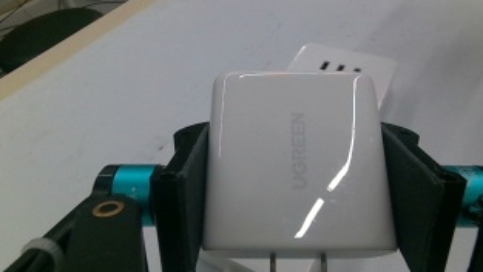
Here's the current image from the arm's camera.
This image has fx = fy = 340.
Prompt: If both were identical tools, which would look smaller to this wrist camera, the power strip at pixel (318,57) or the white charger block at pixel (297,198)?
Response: the power strip

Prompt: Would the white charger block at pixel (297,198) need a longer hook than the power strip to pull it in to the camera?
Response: no

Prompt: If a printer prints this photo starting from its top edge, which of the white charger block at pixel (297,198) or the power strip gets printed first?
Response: the power strip

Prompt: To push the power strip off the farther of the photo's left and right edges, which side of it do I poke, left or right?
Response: right

